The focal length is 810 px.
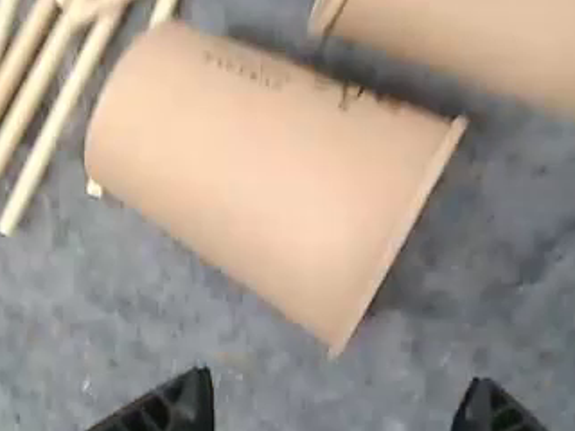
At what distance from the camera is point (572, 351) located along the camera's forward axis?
0.839ft

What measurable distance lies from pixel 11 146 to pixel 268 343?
102 mm

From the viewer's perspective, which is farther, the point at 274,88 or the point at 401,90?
the point at 401,90

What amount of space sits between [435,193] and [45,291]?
0.415 feet

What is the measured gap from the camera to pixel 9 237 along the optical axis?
25.4cm

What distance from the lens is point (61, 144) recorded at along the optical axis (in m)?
0.26

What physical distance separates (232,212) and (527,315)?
4.33 inches

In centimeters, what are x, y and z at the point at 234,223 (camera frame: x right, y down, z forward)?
(-1.3, 0.2, 19.8)

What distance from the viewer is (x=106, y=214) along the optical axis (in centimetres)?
25.5

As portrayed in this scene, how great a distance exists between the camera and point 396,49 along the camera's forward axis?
22.2cm

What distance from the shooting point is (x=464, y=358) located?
25.5 centimetres

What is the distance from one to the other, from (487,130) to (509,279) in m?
0.05

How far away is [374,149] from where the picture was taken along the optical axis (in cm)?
19.2

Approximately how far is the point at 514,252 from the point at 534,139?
3.6 centimetres

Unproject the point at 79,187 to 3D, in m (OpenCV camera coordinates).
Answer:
(-0.065, -0.009, 0.255)

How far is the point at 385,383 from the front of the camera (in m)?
0.25

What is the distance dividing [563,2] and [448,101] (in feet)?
0.20

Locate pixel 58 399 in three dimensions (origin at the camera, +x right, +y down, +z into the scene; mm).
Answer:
(-72, 58, 252)

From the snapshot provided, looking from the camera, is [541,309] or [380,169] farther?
[541,309]

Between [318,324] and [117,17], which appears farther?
[117,17]

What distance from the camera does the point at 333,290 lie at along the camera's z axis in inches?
7.53
